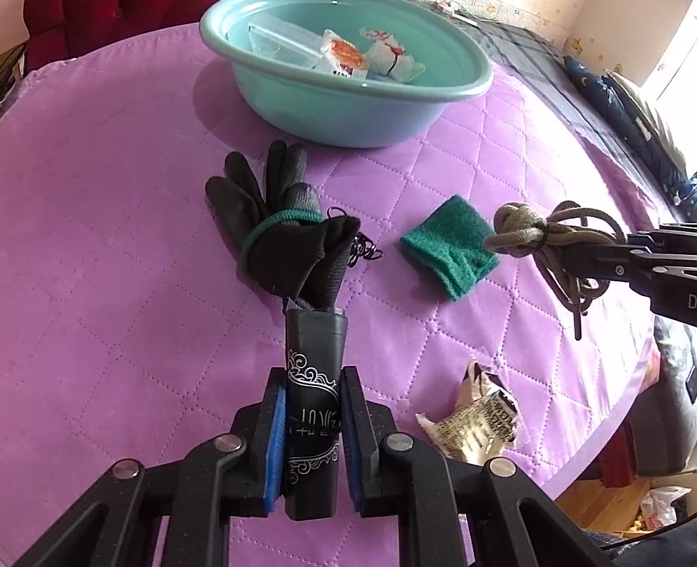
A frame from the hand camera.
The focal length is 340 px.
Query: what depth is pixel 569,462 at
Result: 0.205 m.
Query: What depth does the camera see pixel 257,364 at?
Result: Roughly 0.194 m.
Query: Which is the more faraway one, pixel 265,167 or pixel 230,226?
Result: That's pixel 265,167.
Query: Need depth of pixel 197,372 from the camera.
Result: Looks like 0.182 m.
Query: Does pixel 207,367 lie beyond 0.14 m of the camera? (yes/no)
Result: Yes
